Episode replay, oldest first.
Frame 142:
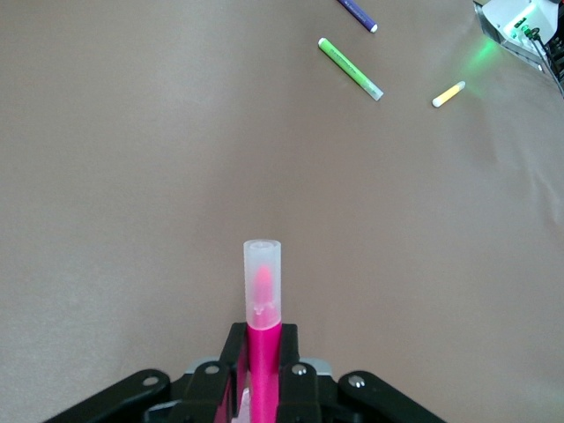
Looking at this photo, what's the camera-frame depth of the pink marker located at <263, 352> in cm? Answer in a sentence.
The pink marker located at <263, 352> appears at a camera distance of 14.8 cm.
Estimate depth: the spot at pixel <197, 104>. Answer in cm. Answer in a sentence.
The photo places the spot at pixel <197, 104> at a depth of 38.5 cm.
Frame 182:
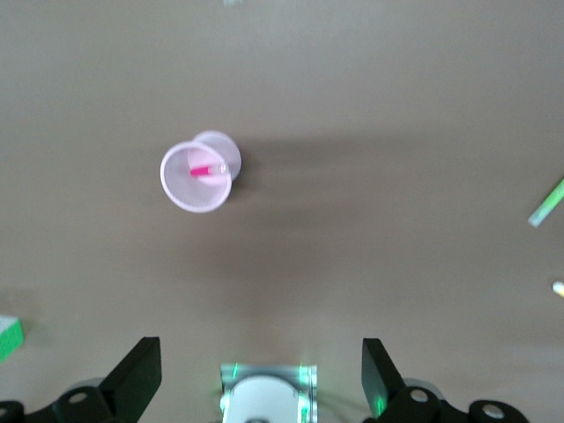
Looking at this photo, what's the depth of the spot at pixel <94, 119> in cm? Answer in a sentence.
The z-distance from the camera to the spot at pixel <94, 119> is 50.0 cm.
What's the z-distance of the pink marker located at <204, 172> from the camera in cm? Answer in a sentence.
Along the camera's viewing axis, the pink marker located at <204, 172> is 51.7 cm out.
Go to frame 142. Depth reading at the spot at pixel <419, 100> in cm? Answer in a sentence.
Along the camera's viewing axis, the spot at pixel <419, 100> is 58.7 cm out.
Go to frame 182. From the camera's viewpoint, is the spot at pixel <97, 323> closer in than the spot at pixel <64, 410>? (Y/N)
N
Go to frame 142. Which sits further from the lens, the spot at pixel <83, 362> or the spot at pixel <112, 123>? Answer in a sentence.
In terms of distance to the camera, between the spot at pixel <112, 123> and the spot at pixel <83, 362> the larger belongs to the spot at pixel <112, 123>.
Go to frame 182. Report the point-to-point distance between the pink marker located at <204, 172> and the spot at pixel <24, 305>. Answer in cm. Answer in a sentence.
The pink marker located at <204, 172> and the spot at pixel <24, 305> sit about 47.1 cm from each other.
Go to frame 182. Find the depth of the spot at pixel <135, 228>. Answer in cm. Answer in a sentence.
The spot at pixel <135, 228> sits 57.2 cm from the camera.
